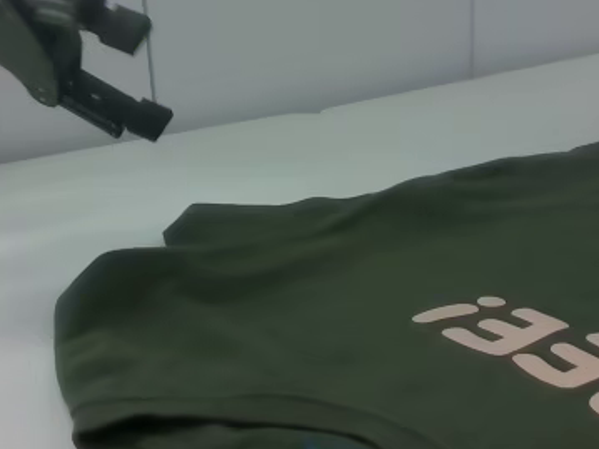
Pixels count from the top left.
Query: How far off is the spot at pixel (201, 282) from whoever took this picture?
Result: 53.6 cm.
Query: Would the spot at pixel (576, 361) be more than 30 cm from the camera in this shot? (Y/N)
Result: Y.
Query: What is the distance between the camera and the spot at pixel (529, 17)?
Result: 116.2 cm.
